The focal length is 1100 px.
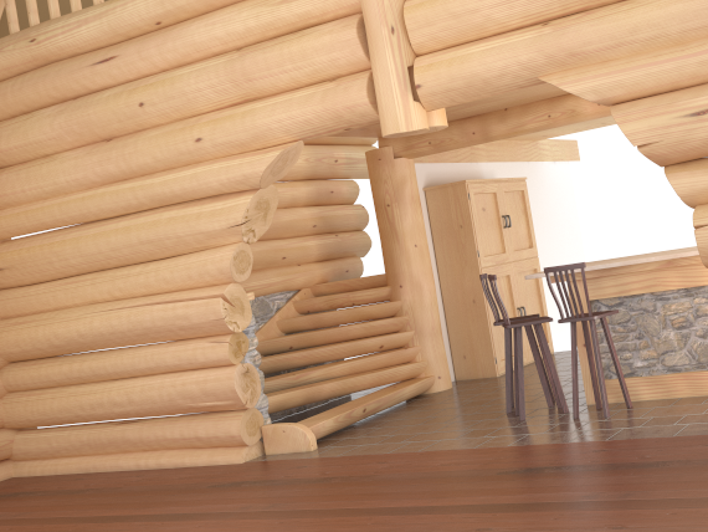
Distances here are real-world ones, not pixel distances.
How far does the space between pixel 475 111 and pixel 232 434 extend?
4379 mm

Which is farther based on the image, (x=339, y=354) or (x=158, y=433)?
(x=339, y=354)

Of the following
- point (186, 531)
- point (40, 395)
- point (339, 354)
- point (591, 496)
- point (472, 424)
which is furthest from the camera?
point (339, 354)

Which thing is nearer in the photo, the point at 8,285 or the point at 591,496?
the point at 591,496

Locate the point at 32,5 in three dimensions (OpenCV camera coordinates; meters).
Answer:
(-3.25, -2.64, 11.29)

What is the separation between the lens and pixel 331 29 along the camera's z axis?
9186mm

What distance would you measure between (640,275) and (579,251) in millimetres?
8098

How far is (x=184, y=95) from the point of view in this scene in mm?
10077

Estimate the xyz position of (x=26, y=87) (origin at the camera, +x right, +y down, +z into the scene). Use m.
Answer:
(-3.29, -1.79, 11.20)

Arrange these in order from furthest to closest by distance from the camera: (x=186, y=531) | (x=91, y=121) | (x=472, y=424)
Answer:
(x=91, y=121), (x=472, y=424), (x=186, y=531)

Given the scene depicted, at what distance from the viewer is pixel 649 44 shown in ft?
25.6

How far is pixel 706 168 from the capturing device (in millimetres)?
7717

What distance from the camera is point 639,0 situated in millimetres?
7841

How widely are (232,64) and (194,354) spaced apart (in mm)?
2683

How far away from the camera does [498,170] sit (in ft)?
50.8

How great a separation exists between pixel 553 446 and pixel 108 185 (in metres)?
5.08

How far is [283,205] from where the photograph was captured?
13220 mm

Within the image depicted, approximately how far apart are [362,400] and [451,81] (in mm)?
4125

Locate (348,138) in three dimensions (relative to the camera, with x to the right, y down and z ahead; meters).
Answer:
(-0.07, -1.68, 14.51)

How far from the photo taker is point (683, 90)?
7.77 meters

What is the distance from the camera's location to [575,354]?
9419mm

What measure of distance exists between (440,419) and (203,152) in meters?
3.39
